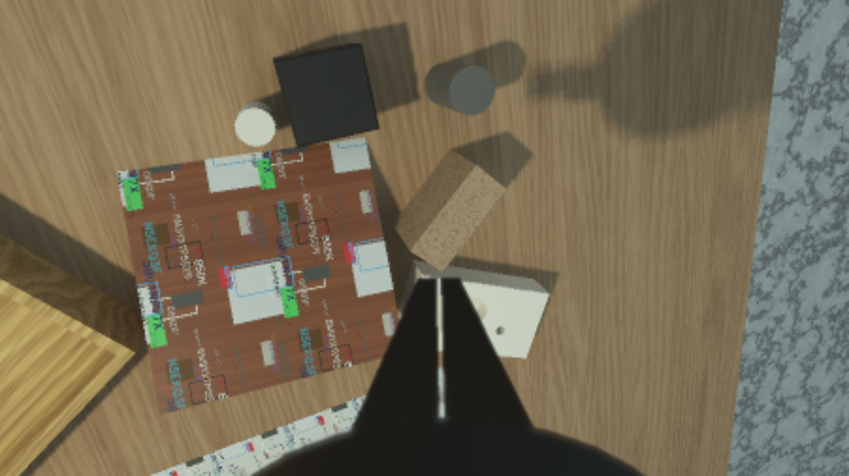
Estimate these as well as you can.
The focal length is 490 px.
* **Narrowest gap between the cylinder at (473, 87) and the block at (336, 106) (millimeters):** 40
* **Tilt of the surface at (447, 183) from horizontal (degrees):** 90
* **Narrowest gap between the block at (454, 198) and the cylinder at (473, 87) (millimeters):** 29
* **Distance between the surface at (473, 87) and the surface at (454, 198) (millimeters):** 63
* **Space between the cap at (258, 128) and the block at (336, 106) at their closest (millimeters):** 8
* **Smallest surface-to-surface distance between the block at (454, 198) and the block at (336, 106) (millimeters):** 56
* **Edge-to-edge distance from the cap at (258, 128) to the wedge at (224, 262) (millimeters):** 9
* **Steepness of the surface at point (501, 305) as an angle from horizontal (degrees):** 0
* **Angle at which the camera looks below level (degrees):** 63
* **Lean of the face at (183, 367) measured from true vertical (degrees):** 68
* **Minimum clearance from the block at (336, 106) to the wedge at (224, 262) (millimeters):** 8
